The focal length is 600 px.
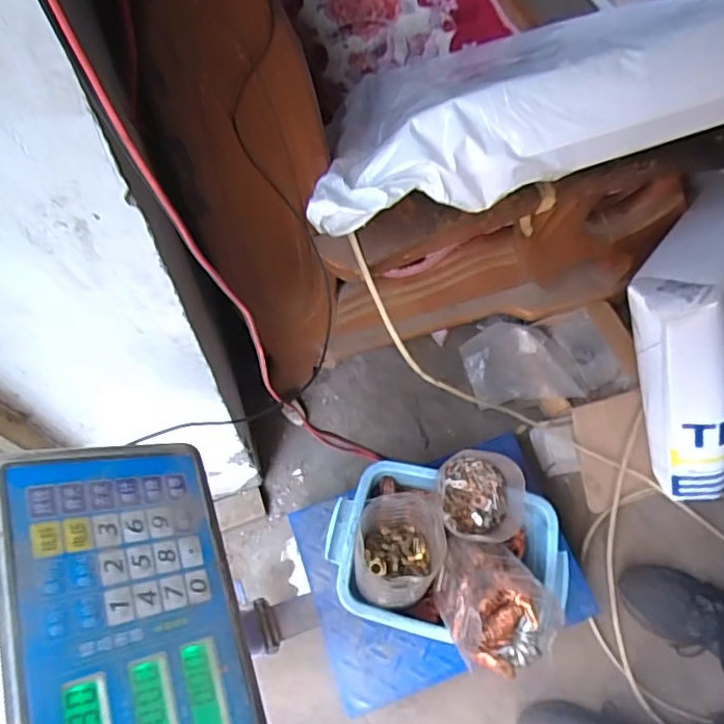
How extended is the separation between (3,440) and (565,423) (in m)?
0.829

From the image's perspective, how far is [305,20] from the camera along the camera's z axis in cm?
103.5

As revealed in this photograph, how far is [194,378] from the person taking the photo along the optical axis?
57.3cm

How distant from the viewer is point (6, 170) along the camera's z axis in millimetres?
305

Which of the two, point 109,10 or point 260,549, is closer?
point 109,10

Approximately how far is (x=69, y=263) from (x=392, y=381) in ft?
2.469

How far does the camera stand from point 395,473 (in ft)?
2.626

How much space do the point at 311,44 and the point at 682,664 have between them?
1149 mm

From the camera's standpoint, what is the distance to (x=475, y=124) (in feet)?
1.618

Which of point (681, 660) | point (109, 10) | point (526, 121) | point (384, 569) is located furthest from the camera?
point (681, 660)

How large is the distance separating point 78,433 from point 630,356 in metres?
0.896

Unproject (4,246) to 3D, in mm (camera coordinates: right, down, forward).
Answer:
(-214, -70, 352)

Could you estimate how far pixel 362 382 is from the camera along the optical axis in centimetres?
108.1

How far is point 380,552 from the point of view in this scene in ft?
2.468

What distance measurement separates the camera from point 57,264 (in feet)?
1.249

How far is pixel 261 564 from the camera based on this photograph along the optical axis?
37.71 inches

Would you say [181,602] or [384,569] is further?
[384,569]

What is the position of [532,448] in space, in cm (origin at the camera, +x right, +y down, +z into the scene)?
(29.6, 15.1, 104.9)

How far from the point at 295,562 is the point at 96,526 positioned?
63.1cm

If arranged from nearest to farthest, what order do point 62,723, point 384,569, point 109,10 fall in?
point 62,723
point 109,10
point 384,569

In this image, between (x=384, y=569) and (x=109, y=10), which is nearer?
(x=109, y=10)

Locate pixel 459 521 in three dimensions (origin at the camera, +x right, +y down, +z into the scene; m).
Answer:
(0.122, 0.199, 0.756)

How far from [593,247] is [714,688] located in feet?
2.201
